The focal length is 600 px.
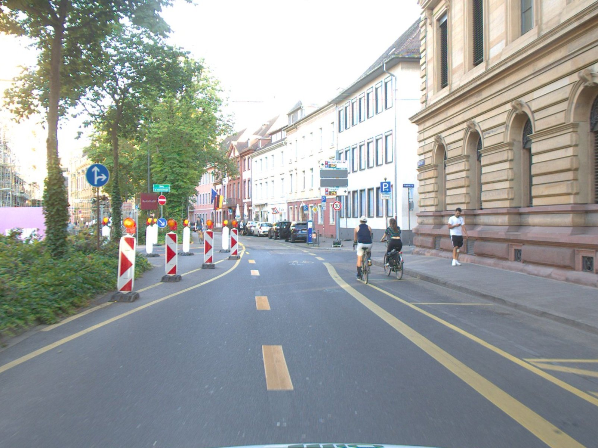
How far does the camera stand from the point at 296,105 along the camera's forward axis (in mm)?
66256

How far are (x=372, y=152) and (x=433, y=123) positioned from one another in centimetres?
1921

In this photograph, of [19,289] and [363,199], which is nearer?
[19,289]

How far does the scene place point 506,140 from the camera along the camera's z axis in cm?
1754

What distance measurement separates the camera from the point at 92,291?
11230mm

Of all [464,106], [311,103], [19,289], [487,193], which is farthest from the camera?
[311,103]

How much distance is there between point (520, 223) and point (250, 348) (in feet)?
41.2

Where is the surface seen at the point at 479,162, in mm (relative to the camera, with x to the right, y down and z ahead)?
(6265, -2021, 20871)

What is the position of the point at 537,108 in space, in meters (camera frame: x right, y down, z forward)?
(6.25, -2.89, 15.74)

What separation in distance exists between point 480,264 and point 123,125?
39.6ft

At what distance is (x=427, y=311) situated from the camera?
10599 millimetres

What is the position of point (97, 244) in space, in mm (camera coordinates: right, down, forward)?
(-5787, 561, 17376)

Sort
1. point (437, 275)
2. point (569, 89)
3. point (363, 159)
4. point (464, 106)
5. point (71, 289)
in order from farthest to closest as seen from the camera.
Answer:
point (363, 159) > point (464, 106) > point (437, 275) > point (569, 89) > point (71, 289)

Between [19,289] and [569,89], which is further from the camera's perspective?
[569,89]

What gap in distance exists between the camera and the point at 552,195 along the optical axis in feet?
49.6

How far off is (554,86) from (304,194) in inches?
1877

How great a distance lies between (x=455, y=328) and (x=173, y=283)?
26.7 feet

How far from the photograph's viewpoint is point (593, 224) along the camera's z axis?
13904mm

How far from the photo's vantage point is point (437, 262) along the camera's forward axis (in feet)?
66.9

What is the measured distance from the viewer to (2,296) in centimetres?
835

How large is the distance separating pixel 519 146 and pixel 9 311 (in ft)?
45.7

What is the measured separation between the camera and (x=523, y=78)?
653 inches

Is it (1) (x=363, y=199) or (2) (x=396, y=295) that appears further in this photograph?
(1) (x=363, y=199)
